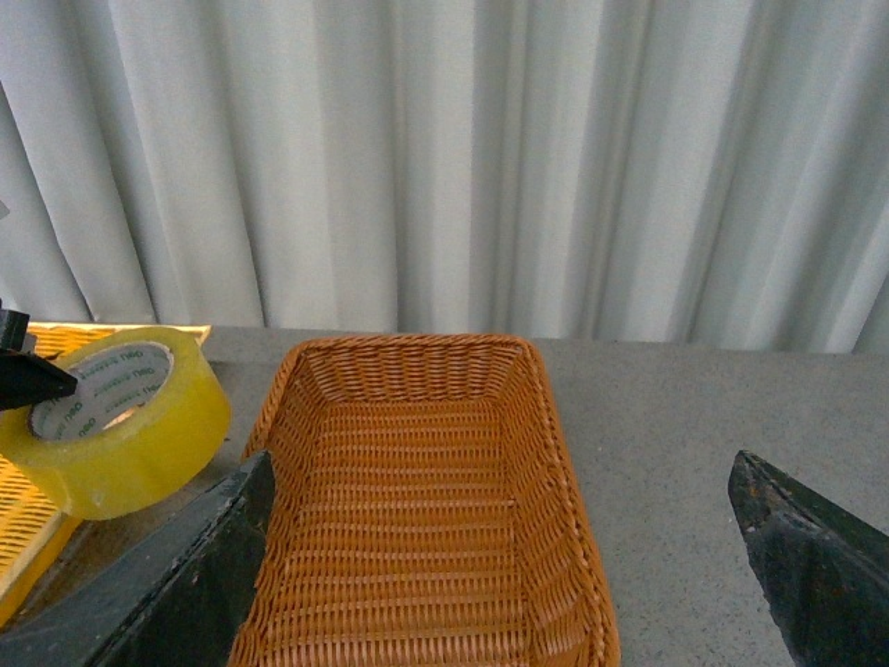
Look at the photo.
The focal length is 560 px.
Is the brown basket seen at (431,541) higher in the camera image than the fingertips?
No.
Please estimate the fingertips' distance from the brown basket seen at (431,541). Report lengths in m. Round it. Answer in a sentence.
The gap from the gripper tips to the brown basket seen at (431,541) is around 0.33 m.
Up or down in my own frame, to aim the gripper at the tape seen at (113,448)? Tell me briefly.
It's down in the gripper's frame.
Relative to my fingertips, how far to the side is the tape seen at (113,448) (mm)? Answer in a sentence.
Seen from the wrist camera, the tape seen at (113,448) is offset from the fingertips by 187 mm left.
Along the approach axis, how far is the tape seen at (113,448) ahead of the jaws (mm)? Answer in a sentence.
In the gripper's forward direction, the gap from the tips to the tape seen at (113,448) measures 150 mm.
